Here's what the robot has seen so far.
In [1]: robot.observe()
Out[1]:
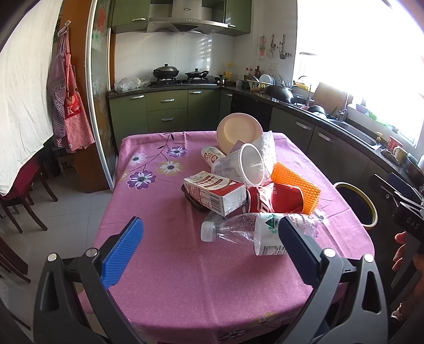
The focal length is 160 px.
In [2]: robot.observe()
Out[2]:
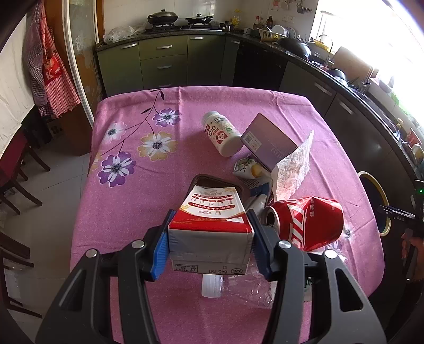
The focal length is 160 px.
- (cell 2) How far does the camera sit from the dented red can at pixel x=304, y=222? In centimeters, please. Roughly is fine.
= 16
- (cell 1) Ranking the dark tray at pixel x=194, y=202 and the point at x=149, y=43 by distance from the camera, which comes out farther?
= point at x=149, y=43
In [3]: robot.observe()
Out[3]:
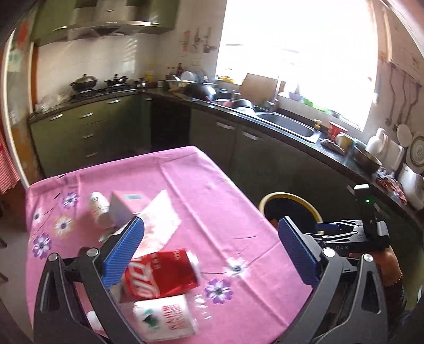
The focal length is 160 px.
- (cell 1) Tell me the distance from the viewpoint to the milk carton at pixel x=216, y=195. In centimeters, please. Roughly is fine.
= 24
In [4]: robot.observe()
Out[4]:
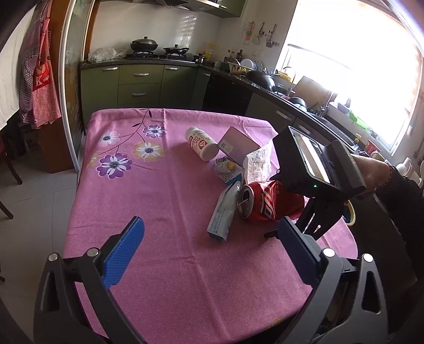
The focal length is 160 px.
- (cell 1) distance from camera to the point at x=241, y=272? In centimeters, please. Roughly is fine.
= 21
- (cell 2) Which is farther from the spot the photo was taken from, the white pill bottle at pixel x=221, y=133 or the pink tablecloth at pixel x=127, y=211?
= white pill bottle
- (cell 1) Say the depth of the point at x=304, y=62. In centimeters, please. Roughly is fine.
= 121
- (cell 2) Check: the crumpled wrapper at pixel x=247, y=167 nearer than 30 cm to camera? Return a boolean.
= true
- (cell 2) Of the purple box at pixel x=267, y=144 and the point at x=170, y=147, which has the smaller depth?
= purple box at pixel x=267, y=144
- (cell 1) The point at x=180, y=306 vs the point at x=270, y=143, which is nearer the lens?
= point at x=180, y=306
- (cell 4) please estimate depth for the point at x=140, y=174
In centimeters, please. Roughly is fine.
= 28
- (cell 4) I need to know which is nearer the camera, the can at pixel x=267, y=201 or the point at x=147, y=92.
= can at pixel x=267, y=201
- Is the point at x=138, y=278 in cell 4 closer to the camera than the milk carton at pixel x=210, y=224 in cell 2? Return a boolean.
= false
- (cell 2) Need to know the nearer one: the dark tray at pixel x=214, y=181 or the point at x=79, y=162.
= dark tray at pixel x=214, y=181
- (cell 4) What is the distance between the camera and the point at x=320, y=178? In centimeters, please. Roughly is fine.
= 13
